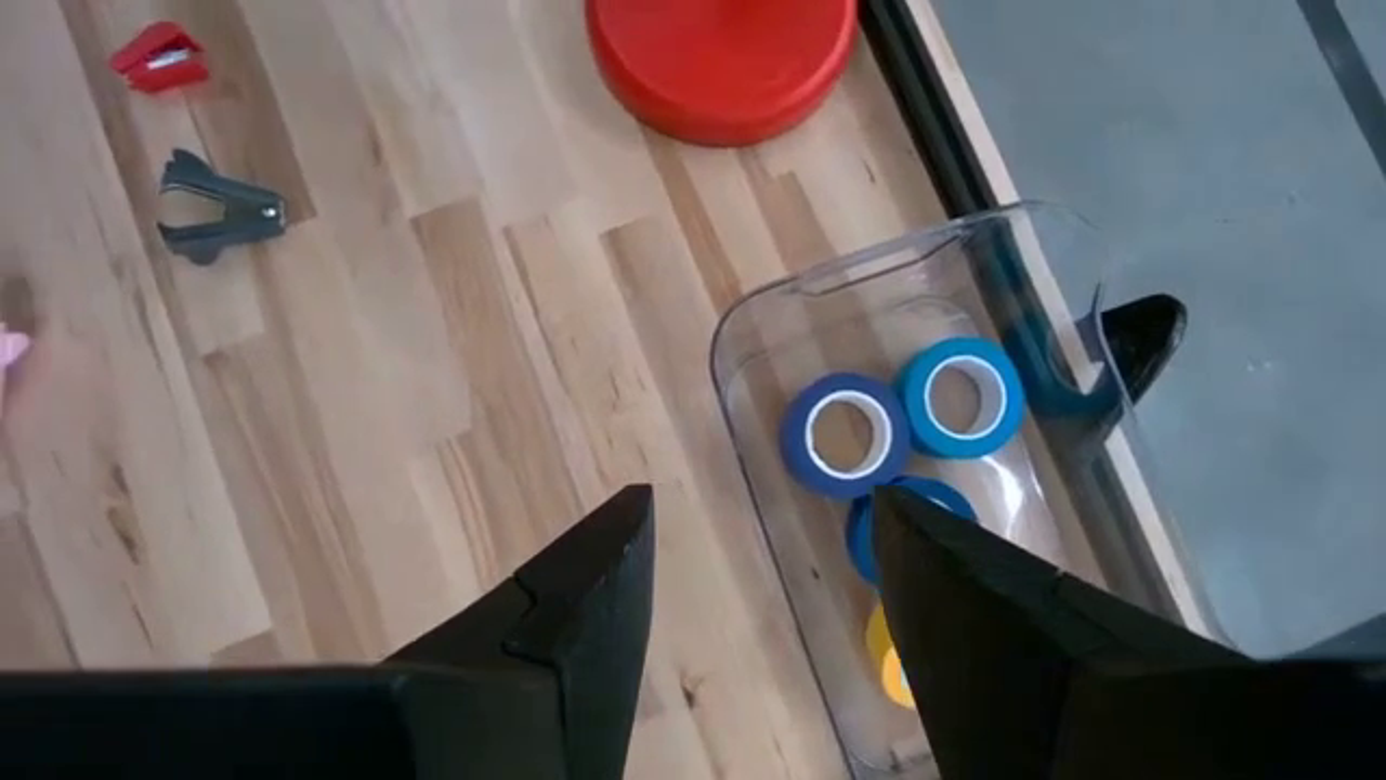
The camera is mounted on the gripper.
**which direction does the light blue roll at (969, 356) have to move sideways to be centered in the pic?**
Left

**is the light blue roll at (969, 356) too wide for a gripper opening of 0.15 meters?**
No

